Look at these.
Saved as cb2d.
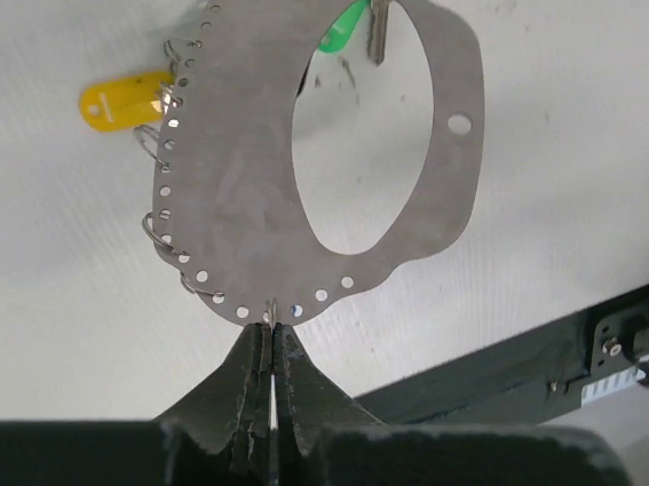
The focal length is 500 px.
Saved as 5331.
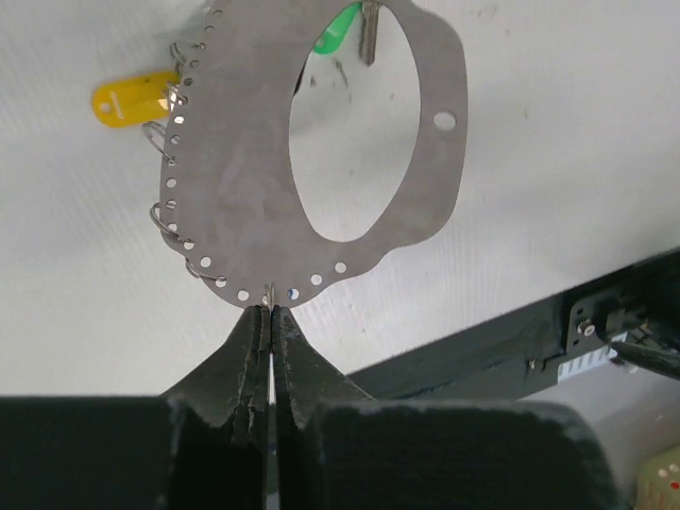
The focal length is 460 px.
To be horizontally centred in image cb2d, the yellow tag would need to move right.
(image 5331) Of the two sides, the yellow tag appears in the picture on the left.
